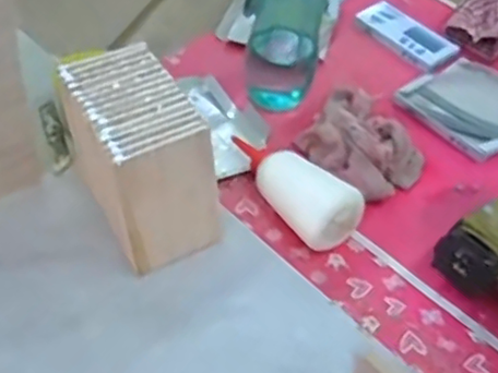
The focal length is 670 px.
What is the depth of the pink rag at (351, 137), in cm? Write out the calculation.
Edges: (321, 111), (415, 183)
Actual size ≈ 12.4 cm
Size in pixels = sqrt((415 - 321)^2 + (183 - 111)^2) = 118 px
Depth = focal length * actual size / size in pixels = 670 * 12.4 / 118 = 70.4 cm
